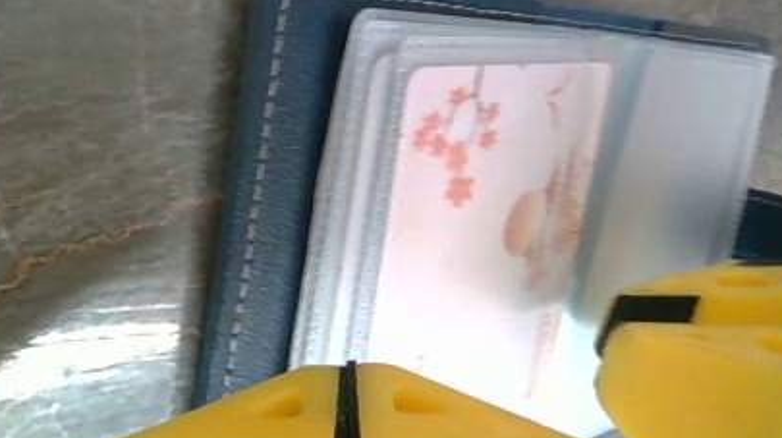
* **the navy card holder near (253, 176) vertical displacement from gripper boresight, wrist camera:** 2 centimetres up
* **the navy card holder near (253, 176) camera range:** 11 centimetres
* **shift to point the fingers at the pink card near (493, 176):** 3 centimetres right, 0 centimetres up
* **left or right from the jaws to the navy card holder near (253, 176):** Left
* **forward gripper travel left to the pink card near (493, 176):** 5 centimetres
